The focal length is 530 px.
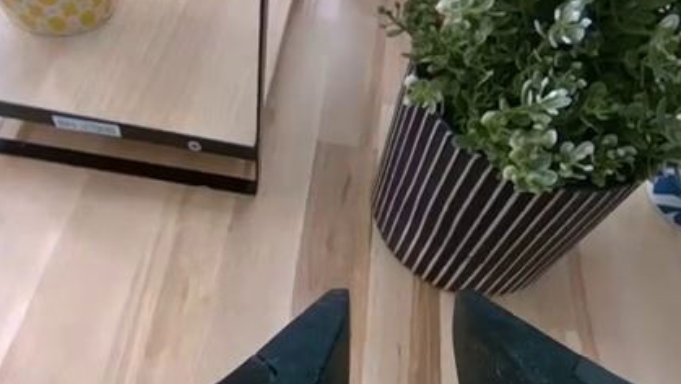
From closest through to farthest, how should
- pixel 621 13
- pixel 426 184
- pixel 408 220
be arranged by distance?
pixel 621 13, pixel 426 184, pixel 408 220

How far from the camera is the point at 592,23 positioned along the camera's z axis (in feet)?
0.619

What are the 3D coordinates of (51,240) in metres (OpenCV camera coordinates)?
(-0.164, 0.027, 0.302)

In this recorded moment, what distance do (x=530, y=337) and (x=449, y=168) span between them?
17.0 centimetres

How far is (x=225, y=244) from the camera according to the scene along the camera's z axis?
1.037 ft

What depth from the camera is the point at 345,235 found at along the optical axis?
332 mm

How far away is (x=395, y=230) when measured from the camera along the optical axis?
314 millimetres

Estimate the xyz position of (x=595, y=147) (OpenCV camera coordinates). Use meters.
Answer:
(0.099, -0.017, 0.201)

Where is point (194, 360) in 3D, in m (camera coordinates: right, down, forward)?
(-0.076, 0.088, 0.273)

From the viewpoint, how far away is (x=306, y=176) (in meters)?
0.356

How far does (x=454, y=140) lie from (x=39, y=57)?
9.90 inches

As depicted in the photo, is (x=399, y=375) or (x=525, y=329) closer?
(x=525, y=329)

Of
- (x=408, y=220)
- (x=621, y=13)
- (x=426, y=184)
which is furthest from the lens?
(x=408, y=220)

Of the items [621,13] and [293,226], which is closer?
[621,13]

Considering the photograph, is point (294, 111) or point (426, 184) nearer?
point (426, 184)

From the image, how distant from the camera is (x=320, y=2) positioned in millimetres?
472

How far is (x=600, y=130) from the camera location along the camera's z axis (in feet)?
0.659

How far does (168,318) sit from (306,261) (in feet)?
0.275

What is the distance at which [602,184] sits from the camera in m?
0.204

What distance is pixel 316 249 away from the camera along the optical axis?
0.323 m

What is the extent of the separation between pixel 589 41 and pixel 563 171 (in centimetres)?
4.7

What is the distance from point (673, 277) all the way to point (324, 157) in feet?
0.838

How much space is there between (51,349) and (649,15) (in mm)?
302
